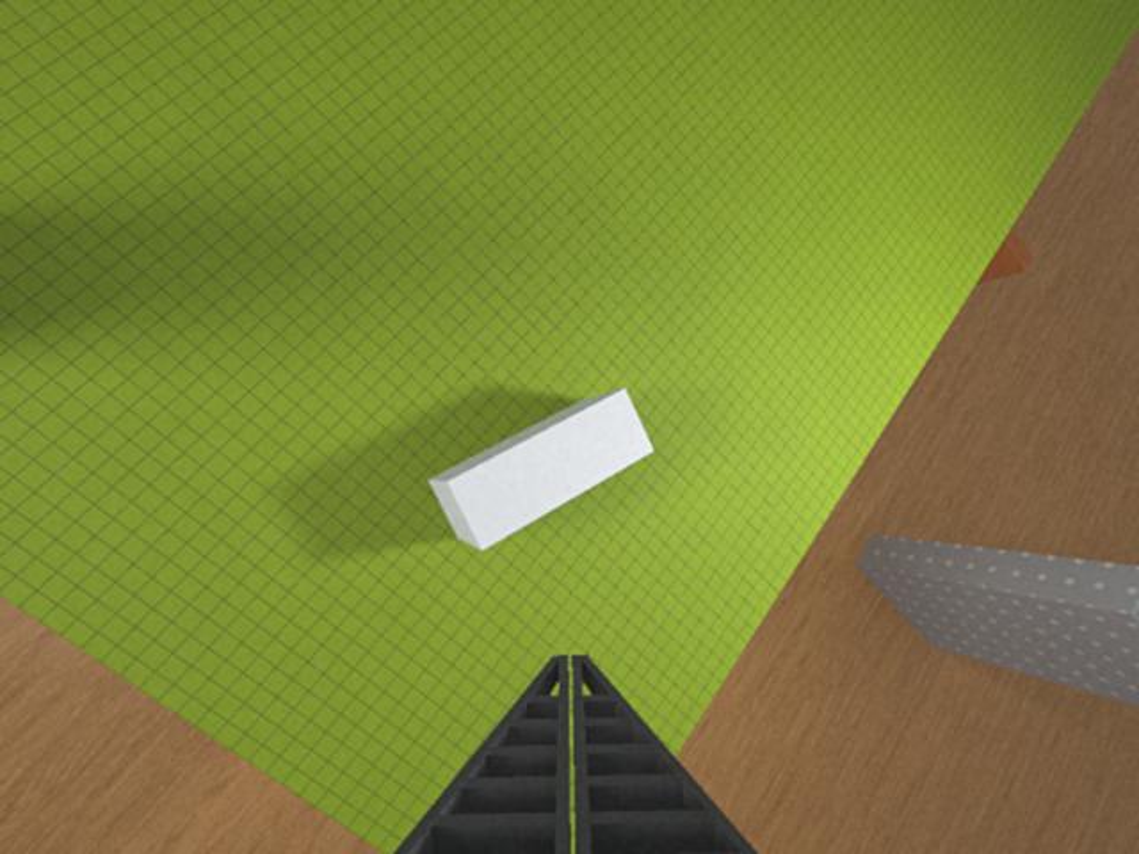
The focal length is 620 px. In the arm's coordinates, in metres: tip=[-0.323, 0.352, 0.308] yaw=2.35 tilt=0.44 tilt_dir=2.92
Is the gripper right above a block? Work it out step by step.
Block: at (540, 468)
Where the gripper would land: (409, 537)
Gap right in the picture ≈ 0.074 m
Gap up in the picture ≈ 0.048 m
Picture right, in the arm's axes = (cos(yaw), sin(yaw)) = (cos(2.35), sin(2.35)) = (-0.703, 0.711)
Picture up, in the arm's axes = (-sin(yaw), cos(yaw)) = (-0.711, -0.703)
Move = gap right × picture right + gap up × picture up = 0.074 × (-0.703, 0.711) + 0.048 × (-0.711, -0.703) = (-0.086, 0.019) m
Target = tip + move = (-0.323, 0.352) + (-0.086, 0.019) = (-0.409, 0.371) m
Length of the move = √((-0.086)² + 0.019²) = 0.088 m
Lined up (within 0.02 m)? 0.088 ≥ 0.02, so no
